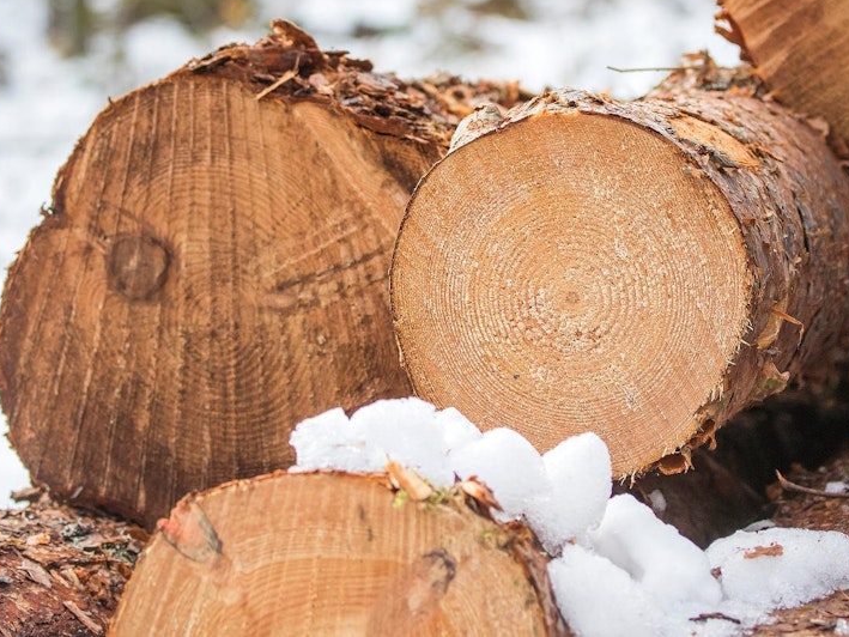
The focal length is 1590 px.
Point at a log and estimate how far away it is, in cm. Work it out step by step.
Location: (217, 272)
Endpoints: (46, 484), (375, 76)
Span in pixels = sqrt((375 - 46)^2 + (484 - 76)^2) = 524 px
Real span: about 39.0 cm
Depth = focal length * real span / span in pixels = 1590 * 39.0 / 524 = 118.3 cm
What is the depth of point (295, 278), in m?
1.173
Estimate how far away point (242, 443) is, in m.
1.190
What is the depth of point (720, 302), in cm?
99.8
